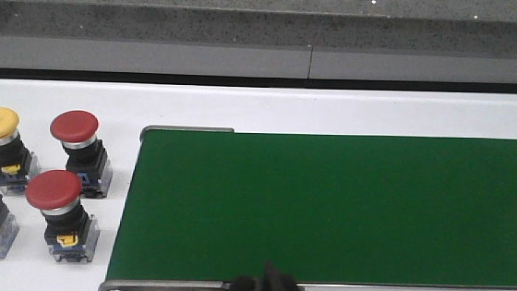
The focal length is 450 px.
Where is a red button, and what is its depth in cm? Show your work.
Location: (74, 127)
Edge pixels: (51, 126), (97, 126)
Size in the image = 97 − 51 = 46 px
Physical size ≈ 3.6 cm
Depth = focal length × physical size ÷ size in the image = 450 × 3.6 ÷ 46 = 35.2 cm
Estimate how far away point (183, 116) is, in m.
0.510
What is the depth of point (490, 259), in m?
0.310
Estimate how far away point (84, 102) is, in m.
0.520
